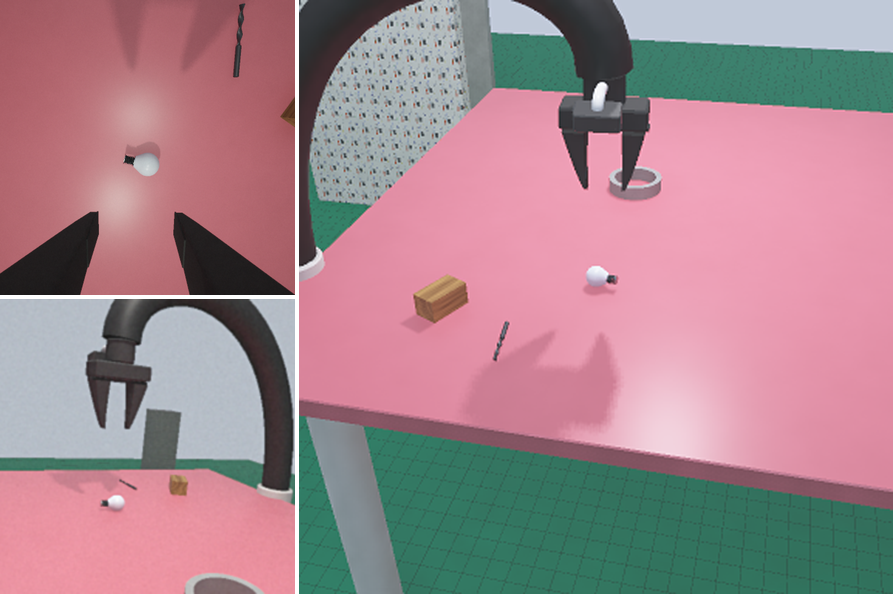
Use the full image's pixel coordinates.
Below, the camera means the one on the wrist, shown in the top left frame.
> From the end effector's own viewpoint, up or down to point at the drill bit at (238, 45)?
up
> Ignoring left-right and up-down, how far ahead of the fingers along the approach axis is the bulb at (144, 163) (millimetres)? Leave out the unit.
134
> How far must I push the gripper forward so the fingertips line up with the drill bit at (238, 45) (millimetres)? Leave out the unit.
155
